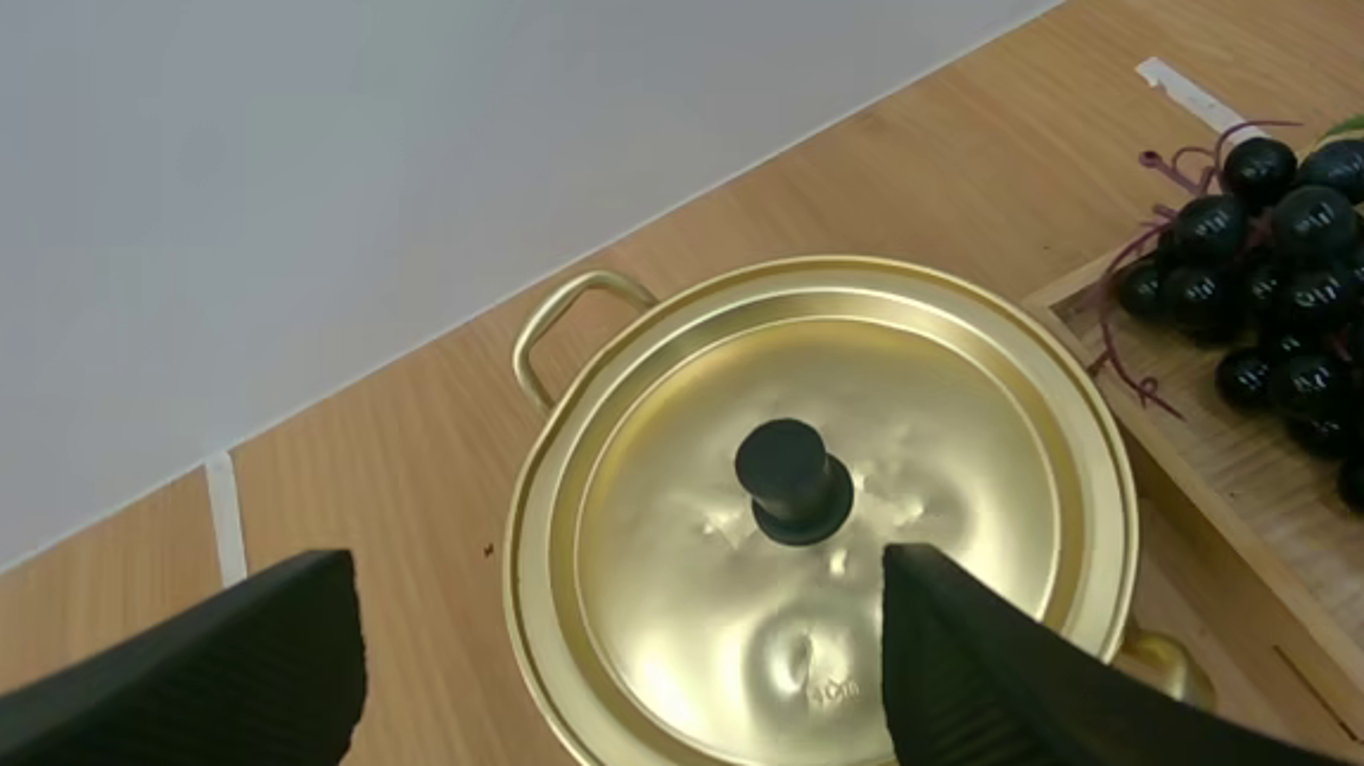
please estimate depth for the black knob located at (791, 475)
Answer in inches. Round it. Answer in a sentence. From where the picture was taken, the black knob located at (791, 475) is about 9 inches away.
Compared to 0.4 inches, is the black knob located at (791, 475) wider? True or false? true
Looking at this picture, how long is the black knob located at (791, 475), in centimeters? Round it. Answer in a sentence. The object referred to as the black knob located at (791, 475) is roughly 3 centimeters long.
